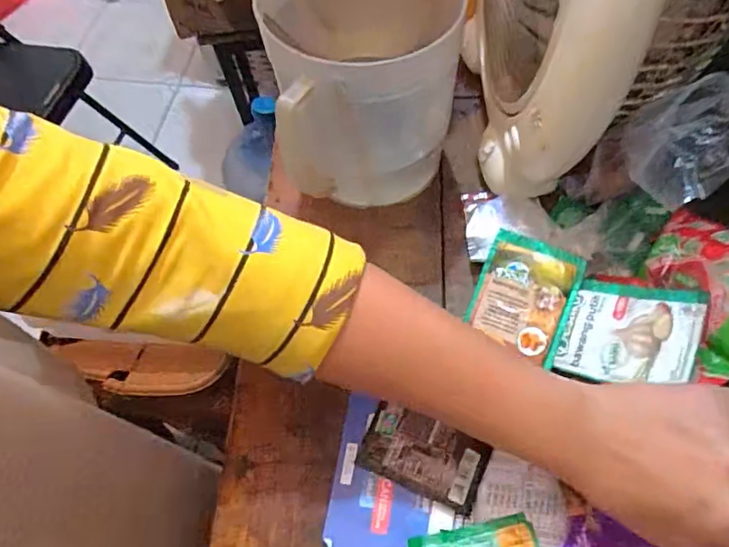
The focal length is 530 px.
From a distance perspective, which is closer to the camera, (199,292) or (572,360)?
(199,292)

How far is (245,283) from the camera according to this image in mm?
252

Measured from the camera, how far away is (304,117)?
33.3 centimetres

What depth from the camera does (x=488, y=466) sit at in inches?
12.66

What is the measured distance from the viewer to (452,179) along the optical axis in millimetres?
437

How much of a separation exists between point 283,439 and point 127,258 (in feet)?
0.532

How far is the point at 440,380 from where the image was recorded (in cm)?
27.6

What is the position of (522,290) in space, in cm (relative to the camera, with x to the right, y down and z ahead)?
(10.6, 1.1, 34.5)

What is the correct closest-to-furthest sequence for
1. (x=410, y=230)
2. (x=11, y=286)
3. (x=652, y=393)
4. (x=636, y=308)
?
(x=11, y=286) → (x=652, y=393) → (x=636, y=308) → (x=410, y=230)

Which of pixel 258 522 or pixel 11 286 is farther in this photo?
pixel 258 522

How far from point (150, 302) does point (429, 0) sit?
0.290 meters

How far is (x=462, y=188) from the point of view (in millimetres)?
432

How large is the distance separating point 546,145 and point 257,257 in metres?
0.189

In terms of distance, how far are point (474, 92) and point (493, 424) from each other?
30.9 cm

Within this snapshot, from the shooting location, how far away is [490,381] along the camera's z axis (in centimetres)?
27.1

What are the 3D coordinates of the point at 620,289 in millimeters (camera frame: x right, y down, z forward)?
(162, 10, 323)

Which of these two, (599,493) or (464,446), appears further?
(464,446)

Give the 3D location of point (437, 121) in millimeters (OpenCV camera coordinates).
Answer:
(50, -102, 353)

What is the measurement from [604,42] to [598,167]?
11.3 centimetres

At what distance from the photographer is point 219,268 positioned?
0.824ft

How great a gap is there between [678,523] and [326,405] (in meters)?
0.207

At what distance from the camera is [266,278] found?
25.2cm

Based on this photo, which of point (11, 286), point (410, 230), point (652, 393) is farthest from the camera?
point (410, 230)
